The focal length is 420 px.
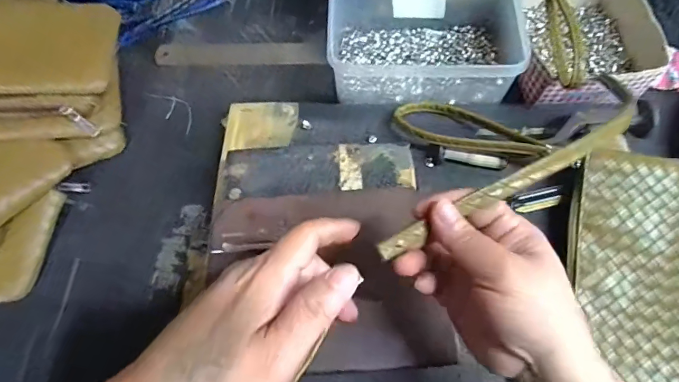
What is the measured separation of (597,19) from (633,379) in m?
0.39

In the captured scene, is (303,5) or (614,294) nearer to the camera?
(614,294)

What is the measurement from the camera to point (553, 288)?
0.21 m

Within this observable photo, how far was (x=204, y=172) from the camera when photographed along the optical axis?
43.8 cm

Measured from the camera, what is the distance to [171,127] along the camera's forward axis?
460 mm

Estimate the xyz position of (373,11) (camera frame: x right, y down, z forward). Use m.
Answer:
(0.039, -0.203, 0.467)

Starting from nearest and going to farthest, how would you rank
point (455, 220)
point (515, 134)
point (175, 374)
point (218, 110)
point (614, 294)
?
point (175, 374) → point (455, 220) → point (614, 294) → point (515, 134) → point (218, 110)

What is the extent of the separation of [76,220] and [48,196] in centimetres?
3.3

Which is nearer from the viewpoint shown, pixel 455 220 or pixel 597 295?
pixel 455 220

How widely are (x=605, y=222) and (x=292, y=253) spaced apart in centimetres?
28.3

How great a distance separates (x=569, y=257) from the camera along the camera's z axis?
34.7 centimetres

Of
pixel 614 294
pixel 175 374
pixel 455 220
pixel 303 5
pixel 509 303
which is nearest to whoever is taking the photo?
pixel 175 374

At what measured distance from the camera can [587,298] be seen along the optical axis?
337mm

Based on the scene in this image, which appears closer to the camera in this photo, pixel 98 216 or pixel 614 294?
pixel 614 294

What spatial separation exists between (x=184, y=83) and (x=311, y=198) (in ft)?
0.79

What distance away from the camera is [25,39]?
43.9 centimetres

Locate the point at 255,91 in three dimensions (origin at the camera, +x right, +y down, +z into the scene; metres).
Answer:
(-0.094, -0.114, 0.476)

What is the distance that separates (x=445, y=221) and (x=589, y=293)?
7.76 inches

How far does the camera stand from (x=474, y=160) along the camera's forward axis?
398 mm

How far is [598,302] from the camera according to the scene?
33.5 cm

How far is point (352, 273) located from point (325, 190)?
173mm

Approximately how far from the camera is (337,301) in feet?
0.61

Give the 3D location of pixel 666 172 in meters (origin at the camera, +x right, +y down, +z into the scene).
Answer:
(0.275, -0.015, 0.342)
